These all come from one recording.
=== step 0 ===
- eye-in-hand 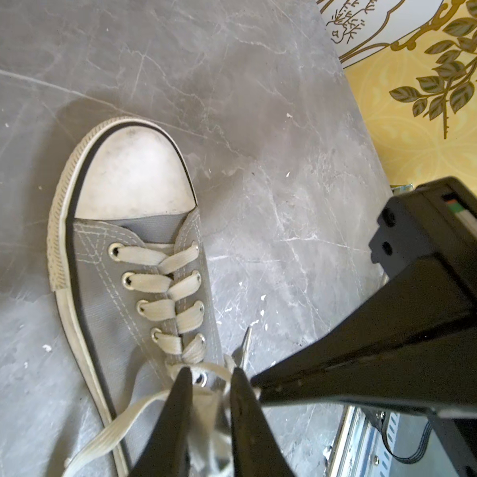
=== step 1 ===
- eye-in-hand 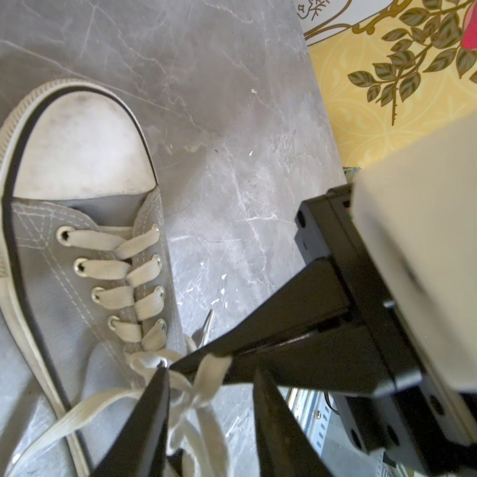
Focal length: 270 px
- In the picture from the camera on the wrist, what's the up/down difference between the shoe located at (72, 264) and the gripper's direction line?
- Up: 1.7 centimeters
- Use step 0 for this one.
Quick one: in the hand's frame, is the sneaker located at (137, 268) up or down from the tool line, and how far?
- Up: 0.8 centimeters
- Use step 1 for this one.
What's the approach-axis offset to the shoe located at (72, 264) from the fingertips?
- 4.5 centimeters
